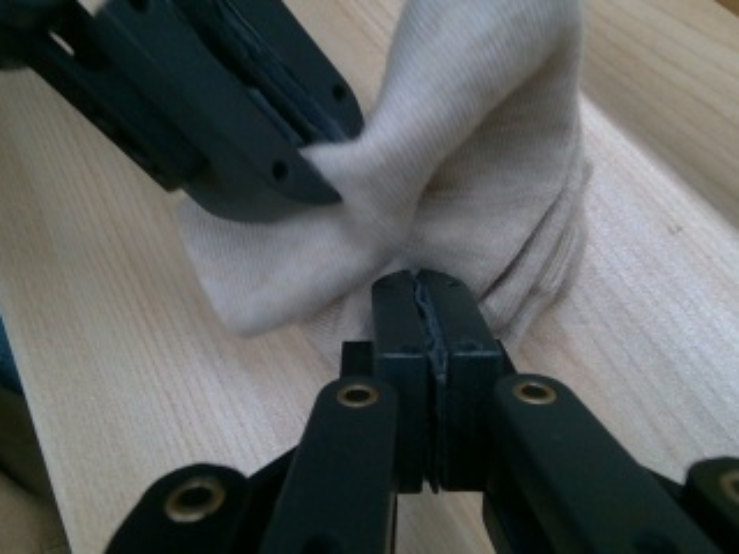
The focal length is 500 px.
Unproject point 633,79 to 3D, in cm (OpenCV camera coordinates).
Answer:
(7.0, -5.2, 13.1)

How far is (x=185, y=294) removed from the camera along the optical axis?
0.135 m

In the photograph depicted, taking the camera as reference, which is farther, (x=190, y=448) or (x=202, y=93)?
(x=190, y=448)

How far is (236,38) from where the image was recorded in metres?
0.073

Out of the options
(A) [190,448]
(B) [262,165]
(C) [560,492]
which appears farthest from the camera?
(A) [190,448]

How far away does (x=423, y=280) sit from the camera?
8.9cm

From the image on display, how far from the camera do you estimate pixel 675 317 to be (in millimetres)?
110

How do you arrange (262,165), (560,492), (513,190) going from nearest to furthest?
(560,492) → (262,165) → (513,190)

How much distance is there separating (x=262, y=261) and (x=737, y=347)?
100 mm

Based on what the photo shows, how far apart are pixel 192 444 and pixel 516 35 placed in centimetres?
11.0

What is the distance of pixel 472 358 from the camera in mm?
64

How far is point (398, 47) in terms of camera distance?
0.246ft

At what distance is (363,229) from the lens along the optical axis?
0.086 metres

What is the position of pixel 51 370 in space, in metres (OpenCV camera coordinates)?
(-0.086, 0.025, 0.135)

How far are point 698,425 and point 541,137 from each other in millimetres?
68

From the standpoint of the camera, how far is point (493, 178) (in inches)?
3.48

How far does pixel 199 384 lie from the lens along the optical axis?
126 mm

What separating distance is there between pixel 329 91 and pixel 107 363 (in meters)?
0.098

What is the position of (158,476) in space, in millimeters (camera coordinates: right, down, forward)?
(-50, 48, 119)

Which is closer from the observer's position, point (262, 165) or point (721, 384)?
point (262, 165)

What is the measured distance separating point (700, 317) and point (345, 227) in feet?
0.268

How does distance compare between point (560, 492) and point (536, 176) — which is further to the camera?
point (536, 176)

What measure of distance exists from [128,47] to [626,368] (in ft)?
0.356
